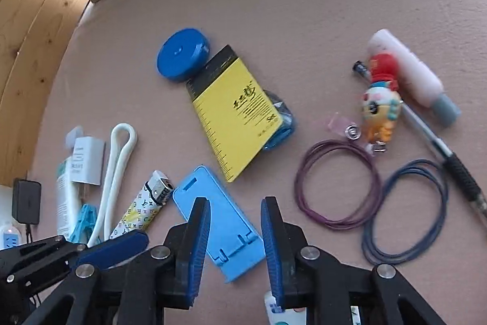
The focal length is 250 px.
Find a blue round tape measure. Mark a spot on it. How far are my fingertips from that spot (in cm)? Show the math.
Where the fingertips would meet: at (237, 207), depth ≈ 12.9 cm
Blue round tape measure: at (182, 56), depth ≈ 18.7 cm
Ahead = object depth − fingertip depth = 18.7 − 12.9 = 5.8 cm
Right of the fingertips ≈ -4.2 cm
Down from the fingertips ≈ -10.1 cm
Total distance = √(ahead² + right² + down²) = √(5.8² + (-4.2)² + (-10.1)²) = 12.4 cm
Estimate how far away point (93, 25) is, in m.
0.326
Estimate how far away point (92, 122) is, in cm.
25.3
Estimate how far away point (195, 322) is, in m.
0.148
